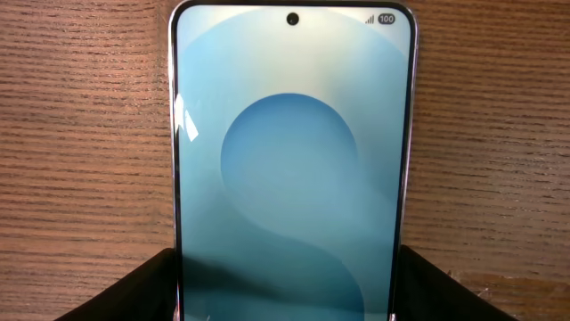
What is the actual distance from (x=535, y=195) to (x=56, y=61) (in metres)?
0.164

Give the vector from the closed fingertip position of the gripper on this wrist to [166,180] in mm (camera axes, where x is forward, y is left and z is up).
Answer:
(1, 39, 27)

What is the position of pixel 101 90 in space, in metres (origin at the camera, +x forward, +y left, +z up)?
(0.093, 0.060, 0.023)

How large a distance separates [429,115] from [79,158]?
116mm

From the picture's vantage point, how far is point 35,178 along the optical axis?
3.81 inches

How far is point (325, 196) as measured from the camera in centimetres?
8.3

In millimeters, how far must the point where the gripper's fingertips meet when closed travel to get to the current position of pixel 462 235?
62

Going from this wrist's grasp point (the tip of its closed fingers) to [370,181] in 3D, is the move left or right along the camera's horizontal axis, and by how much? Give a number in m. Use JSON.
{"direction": "right", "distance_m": 0.025}

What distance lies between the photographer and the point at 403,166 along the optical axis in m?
0.084

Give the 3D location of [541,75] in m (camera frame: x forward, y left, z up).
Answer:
(0.091, -0.081, 0.027)

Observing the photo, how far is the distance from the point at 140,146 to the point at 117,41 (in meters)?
0.034

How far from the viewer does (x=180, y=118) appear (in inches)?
3.23

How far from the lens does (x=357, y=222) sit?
0.277 ft

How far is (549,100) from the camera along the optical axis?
92 millimetres

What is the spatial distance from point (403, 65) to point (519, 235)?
73 mm

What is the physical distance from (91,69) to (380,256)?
0.354ft

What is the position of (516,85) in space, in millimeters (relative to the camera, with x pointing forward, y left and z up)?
(91, -74, 24)

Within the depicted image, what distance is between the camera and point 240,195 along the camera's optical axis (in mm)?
83

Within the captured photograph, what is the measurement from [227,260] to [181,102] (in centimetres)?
4.8

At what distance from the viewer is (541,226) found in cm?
9.7

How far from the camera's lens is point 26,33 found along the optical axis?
0.091 metres
